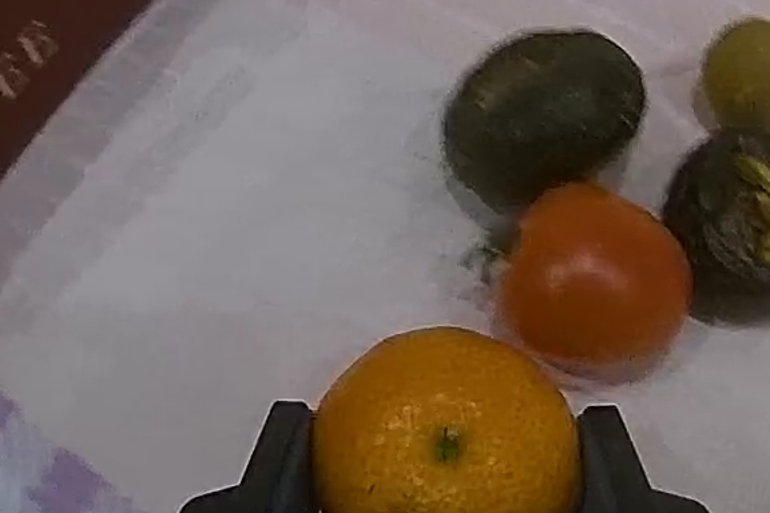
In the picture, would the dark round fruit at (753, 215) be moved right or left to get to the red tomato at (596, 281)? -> left
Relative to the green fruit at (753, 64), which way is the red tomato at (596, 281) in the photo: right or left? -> left
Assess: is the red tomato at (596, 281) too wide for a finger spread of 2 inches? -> No
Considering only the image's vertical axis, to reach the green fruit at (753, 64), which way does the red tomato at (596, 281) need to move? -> up
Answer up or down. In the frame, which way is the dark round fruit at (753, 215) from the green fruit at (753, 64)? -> down
